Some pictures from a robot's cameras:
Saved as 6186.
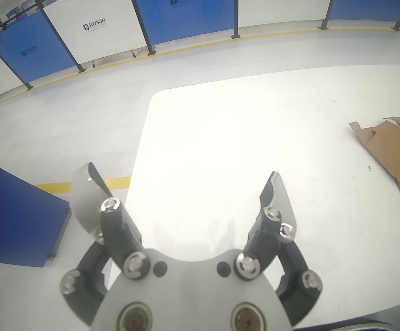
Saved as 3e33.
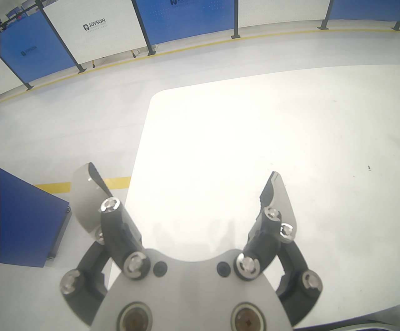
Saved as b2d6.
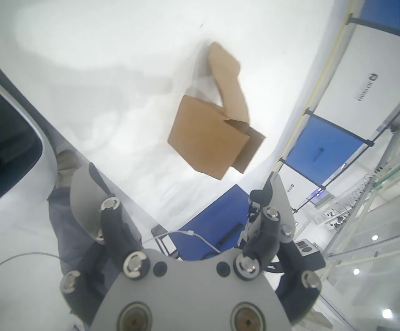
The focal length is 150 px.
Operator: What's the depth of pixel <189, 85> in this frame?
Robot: It's roughly 0.213 m from the lens.
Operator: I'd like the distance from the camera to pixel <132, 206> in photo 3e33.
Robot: I'd estimate 0.297 m.
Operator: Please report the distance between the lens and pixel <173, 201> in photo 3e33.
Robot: Depth: 0.289 m.
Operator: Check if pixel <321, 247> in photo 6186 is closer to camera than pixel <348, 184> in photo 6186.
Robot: Yes
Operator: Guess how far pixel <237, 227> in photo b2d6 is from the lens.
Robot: Estimated at 0.611 m.
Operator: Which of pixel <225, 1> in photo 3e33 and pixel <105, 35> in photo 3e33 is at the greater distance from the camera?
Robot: The more distant is pixel <105, 35> in photo 3e33.
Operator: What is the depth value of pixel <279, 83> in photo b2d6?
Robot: I'd estimate 0.364 m.
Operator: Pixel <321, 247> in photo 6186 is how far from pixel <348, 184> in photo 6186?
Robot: Approximately 0.130 m.
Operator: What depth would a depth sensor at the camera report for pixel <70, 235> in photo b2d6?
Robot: Approximately 0.639 m.
